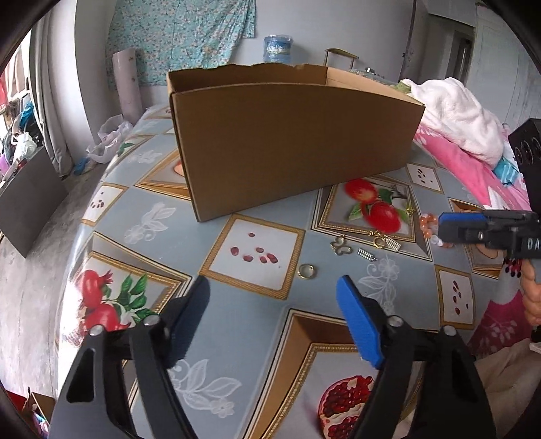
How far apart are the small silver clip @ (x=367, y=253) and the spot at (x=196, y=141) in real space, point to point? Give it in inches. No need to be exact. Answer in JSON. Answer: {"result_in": 6}
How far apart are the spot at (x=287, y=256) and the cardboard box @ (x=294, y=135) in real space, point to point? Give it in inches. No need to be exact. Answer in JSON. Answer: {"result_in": 4}
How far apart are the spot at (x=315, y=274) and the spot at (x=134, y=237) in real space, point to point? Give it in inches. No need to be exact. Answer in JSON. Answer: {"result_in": 6}
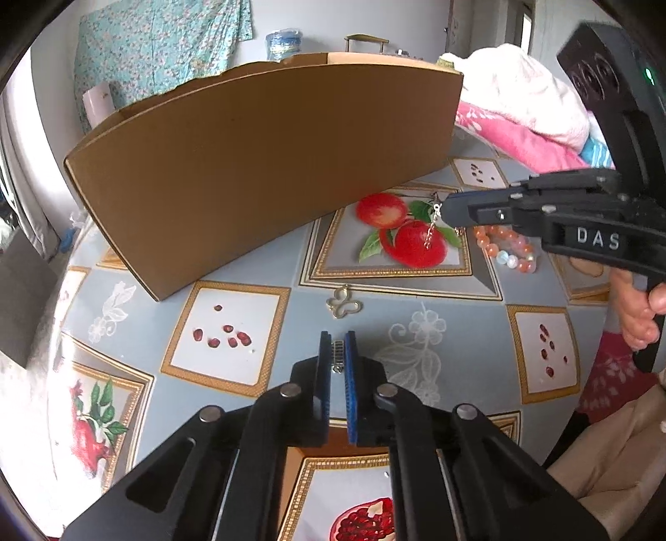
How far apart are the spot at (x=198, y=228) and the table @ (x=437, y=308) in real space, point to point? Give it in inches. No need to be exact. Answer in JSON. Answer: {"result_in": 6}
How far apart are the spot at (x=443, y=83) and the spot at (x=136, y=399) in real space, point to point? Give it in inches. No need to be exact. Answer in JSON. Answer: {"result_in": 12}
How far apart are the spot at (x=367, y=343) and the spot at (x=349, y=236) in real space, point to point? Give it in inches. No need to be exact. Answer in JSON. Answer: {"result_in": 3}
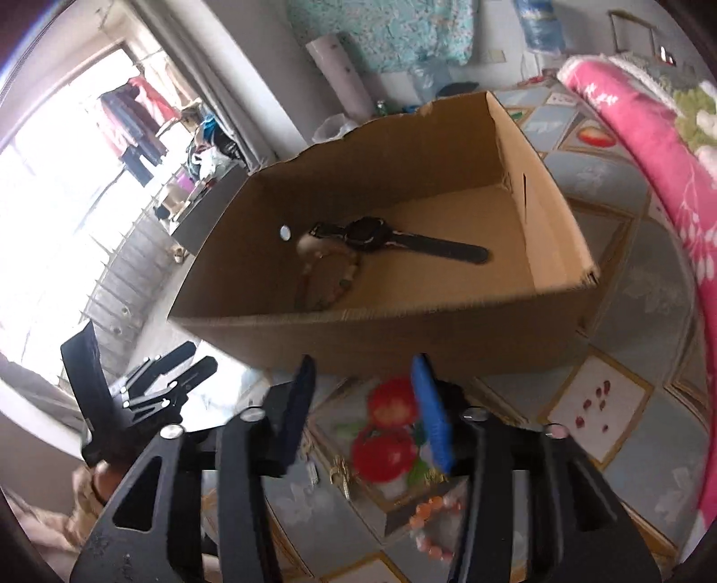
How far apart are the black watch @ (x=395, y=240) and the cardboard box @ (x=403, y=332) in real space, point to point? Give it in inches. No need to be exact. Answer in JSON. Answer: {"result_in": 6}
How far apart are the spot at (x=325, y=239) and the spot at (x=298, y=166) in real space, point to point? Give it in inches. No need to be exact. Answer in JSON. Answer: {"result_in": 4}
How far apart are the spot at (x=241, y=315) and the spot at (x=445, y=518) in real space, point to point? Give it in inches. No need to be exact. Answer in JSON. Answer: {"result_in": 10}
